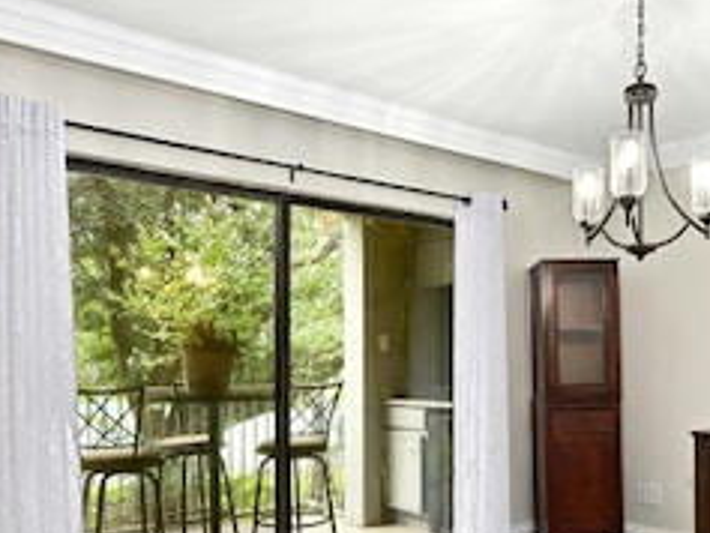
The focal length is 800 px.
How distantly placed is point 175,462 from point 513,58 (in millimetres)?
2519

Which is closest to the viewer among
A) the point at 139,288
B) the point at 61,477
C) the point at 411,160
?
the point at 61,477

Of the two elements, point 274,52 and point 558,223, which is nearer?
point 274,52

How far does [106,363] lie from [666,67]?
9.54 feet

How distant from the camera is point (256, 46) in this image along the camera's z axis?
146 inches

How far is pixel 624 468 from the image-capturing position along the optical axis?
16.2 ft

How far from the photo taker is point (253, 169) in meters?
4.10

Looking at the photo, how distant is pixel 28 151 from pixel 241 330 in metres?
1.30

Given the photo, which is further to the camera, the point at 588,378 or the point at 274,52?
the point at 588,378

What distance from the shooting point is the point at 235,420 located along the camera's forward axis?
4.19 meters

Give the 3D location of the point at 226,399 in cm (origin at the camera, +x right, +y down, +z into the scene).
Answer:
(-63, 70, 414)

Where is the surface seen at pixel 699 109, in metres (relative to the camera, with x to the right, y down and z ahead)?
(1.88, -0.83, 4.27)

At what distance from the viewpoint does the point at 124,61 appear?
11.9 ft

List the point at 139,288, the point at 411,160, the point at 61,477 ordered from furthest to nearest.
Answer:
the point at 411,160, the point at 139,288, the point at 61,477

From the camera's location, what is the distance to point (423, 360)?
16.3ft

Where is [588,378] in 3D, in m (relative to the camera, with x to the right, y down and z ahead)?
(1.48, 0.71, 4.83)

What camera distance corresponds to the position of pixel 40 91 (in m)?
3.56

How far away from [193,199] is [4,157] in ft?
3.01

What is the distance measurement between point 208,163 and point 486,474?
7.45ft

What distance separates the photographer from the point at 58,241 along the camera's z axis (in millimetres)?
3353

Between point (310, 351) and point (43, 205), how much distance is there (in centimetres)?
160

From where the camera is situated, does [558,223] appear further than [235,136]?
Yes

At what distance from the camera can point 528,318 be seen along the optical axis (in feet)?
16.6
